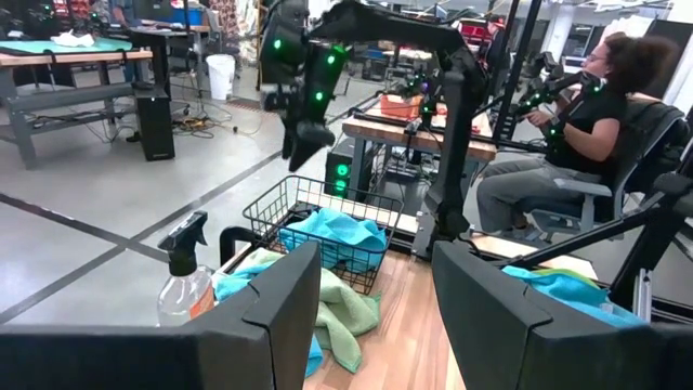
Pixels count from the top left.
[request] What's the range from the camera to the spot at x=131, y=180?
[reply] Approx. 9.3 ft
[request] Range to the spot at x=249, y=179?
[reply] Approx. 10.2 ft
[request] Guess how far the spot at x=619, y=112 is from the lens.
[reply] Approx. 5.3 ft
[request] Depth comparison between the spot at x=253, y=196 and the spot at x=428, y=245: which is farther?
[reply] The spot at x=253, y=196
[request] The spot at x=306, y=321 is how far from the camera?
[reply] Approx. 0.3 ft
